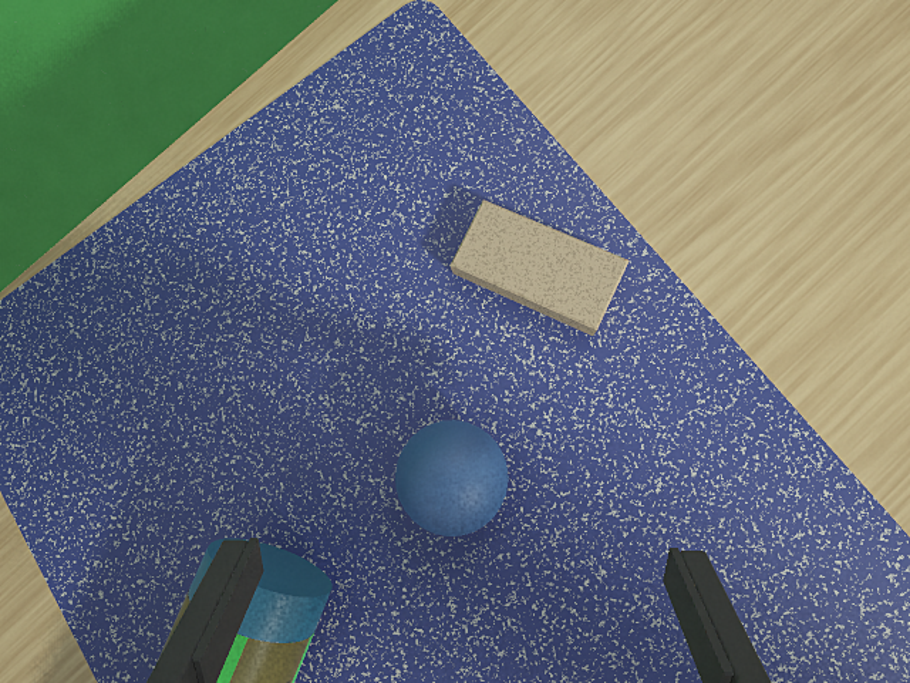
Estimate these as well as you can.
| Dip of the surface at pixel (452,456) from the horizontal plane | 23 deg |
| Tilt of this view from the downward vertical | 12 deg |
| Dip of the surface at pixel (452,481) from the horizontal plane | 8 deg |
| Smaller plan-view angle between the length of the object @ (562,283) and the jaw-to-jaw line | 25 deg |
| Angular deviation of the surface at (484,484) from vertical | 50 deg |
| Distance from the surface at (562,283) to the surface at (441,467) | 3.3 in |
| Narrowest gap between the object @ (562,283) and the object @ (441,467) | 2.0 in |
